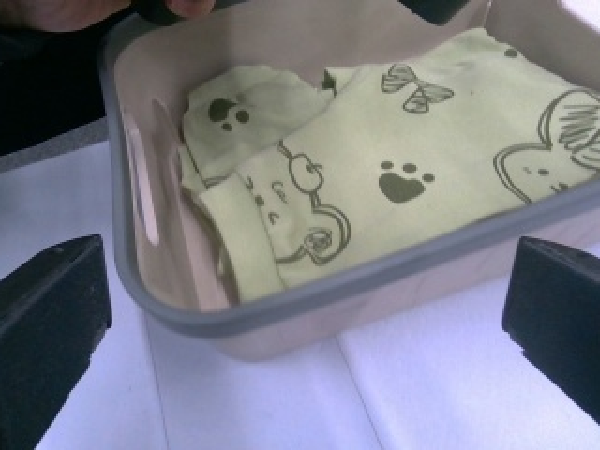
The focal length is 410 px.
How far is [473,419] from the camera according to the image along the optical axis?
0.603ft

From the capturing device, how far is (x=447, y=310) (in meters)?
0.21

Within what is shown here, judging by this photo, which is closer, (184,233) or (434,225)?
(434,225)

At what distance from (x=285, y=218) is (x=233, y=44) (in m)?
0.13

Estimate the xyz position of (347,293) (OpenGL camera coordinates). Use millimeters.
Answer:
(15, -22, -132)

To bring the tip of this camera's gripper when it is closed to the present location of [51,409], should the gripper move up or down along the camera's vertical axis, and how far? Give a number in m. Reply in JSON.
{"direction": "down", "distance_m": 0.025}

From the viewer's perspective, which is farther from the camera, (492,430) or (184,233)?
(184,233)

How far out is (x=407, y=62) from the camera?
0.27 meters

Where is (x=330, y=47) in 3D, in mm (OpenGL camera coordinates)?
(21, 121, -280)

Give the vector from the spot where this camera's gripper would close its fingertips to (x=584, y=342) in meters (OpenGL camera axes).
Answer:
(0.051, -0.015, 0.036)

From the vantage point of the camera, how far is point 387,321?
20.8 cm

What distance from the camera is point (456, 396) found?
0.19 m

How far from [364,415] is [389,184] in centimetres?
11.2

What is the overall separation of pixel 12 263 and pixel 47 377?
0.23 metres

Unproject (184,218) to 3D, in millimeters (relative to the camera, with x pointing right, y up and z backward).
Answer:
(-69, 4, -237)

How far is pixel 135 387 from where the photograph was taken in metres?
0.20

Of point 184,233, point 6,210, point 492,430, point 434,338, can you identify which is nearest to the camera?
point 492,430

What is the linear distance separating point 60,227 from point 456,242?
23.8cm

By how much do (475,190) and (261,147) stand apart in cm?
11.1

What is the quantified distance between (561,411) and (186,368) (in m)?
0.17

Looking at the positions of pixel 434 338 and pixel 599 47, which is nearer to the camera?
pixel 434 338

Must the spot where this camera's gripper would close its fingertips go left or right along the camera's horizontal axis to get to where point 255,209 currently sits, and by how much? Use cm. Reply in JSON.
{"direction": "left", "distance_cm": 2.1}

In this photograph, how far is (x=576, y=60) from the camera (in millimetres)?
246

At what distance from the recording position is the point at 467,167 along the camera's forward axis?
0.22 m

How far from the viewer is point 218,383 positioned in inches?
7.79

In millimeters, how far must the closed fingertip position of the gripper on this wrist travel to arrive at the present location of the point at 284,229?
85

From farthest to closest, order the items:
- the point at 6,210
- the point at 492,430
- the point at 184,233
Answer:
the point at 6,210, the point at 184,233, the point at 492,430
